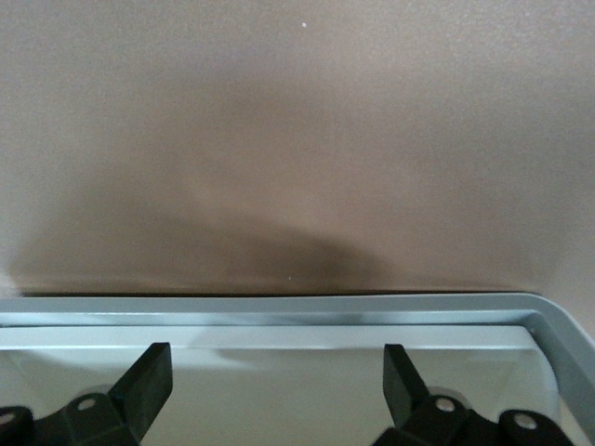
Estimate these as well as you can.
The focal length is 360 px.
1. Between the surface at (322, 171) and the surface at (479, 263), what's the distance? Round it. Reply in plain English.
approx 8 centimeters
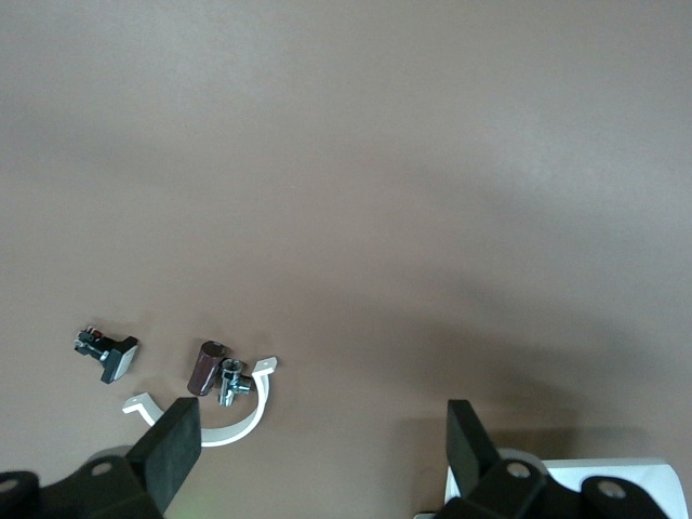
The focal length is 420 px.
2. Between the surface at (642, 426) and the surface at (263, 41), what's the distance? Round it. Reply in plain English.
approx 66 centimeters
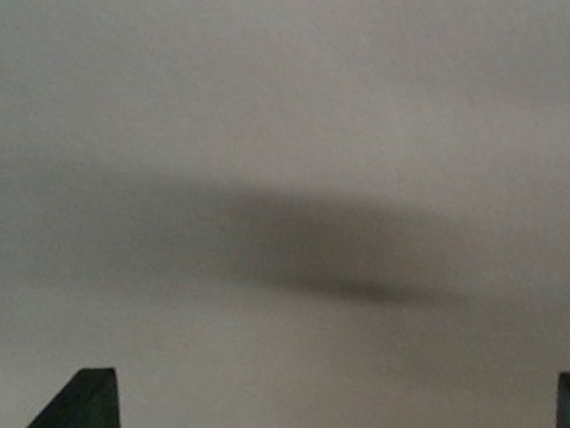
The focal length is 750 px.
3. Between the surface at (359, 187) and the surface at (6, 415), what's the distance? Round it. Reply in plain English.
approx 13 centimeters
